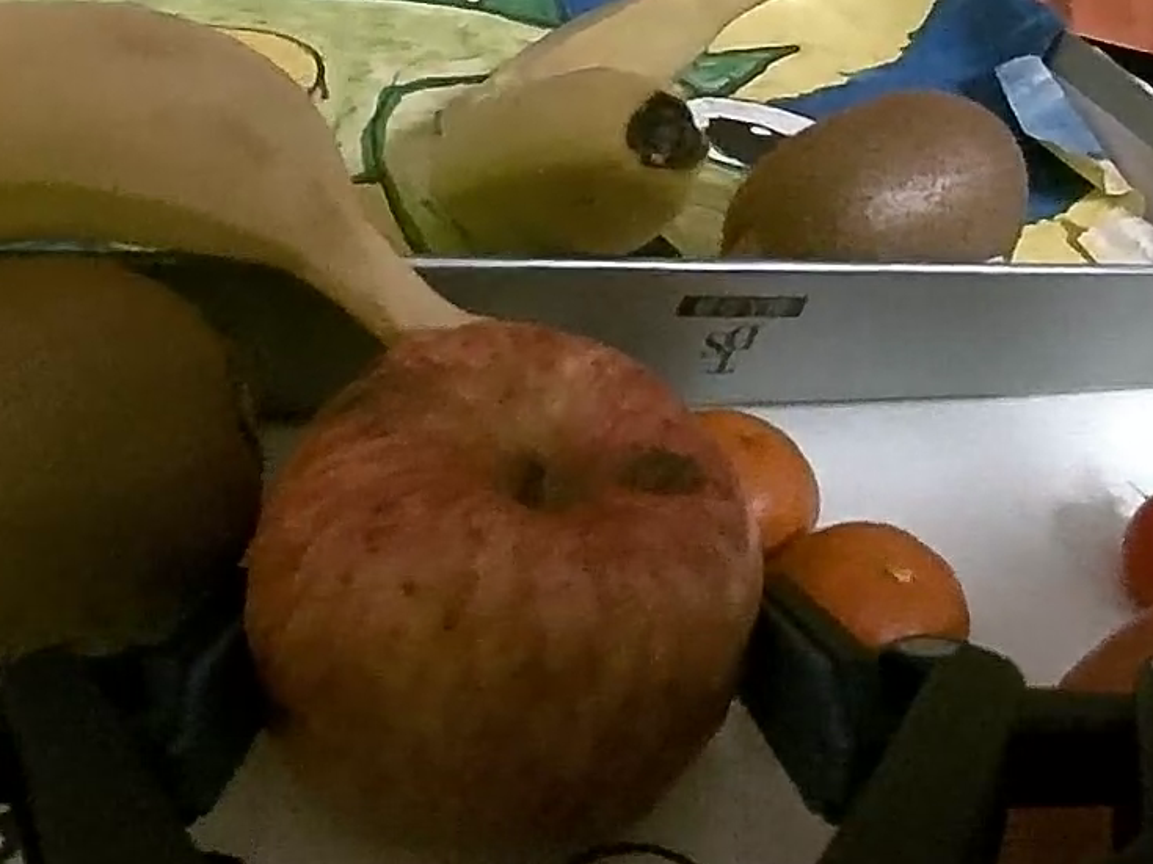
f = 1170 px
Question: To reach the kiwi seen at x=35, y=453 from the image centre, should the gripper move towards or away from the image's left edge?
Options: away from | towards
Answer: towards

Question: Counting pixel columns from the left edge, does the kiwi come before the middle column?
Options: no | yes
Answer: yes

